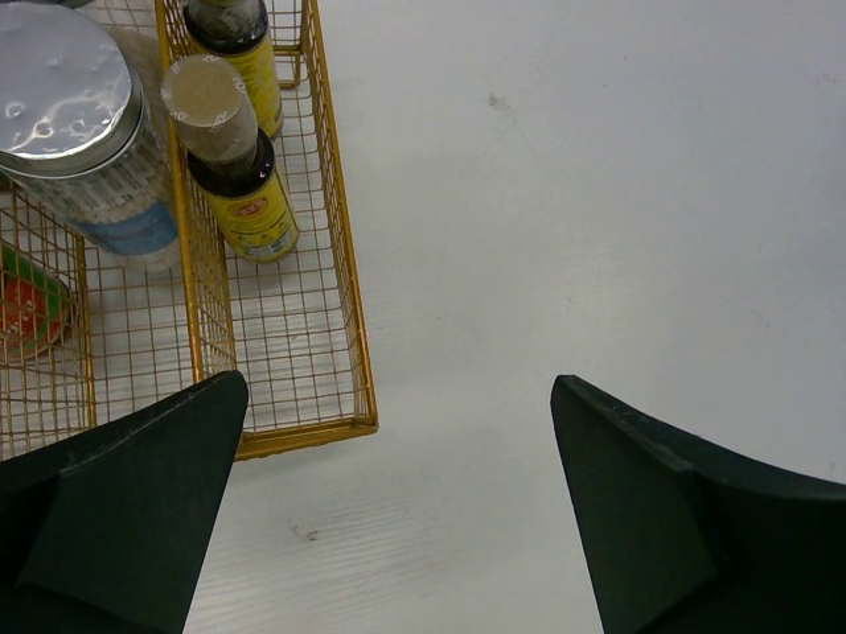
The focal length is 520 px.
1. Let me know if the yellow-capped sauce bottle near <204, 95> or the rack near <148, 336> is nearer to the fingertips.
yellow-capped sauce bottle
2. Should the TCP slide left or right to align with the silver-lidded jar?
left
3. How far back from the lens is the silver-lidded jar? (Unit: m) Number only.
0.166
